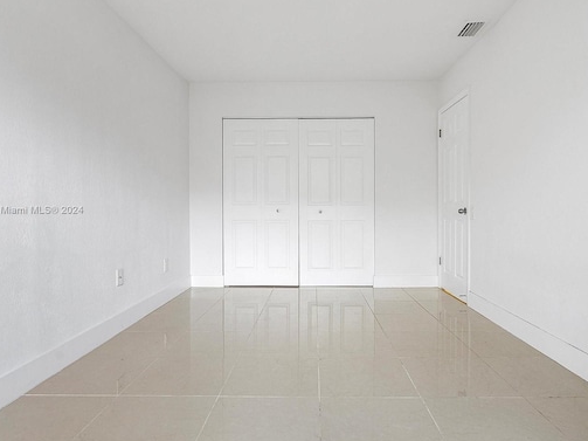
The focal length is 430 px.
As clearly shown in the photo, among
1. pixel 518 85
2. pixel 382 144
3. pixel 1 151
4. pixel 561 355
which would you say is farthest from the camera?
pixel 382 144

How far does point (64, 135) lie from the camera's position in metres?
2.60

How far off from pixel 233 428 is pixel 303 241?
136 inches

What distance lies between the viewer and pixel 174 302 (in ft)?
14.3

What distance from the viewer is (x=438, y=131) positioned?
4.86 m

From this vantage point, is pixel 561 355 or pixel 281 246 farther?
pixel 281 246

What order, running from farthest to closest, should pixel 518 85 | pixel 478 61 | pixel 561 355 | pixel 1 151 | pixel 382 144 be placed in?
pixel 382 144 > pixel 478 61 > pixel 518 85 > pixel 561 355 > pixel 1 151

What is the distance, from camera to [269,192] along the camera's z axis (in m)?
5.17

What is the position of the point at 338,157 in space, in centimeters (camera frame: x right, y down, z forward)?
(54, -76, 510)

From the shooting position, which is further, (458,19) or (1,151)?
(458,19)

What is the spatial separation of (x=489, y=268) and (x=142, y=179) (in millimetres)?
3062

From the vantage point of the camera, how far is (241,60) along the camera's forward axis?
4.28 m

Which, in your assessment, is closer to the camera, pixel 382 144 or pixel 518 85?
pixel 518 85

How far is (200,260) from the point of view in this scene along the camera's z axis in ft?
17.1

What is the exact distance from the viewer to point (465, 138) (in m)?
4.04

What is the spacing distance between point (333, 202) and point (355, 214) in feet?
0.99

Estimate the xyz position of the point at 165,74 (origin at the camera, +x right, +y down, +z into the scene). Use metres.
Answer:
(-1.31, -1.49, 4.37)

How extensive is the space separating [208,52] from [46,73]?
1.91 meters

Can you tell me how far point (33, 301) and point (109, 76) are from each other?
171cm

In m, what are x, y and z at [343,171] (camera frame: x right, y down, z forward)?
(0.60, -0.60, 5.12)

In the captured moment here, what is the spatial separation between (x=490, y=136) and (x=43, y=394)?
3.51 metres

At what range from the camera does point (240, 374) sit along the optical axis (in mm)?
2389

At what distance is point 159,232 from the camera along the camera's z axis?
418cm
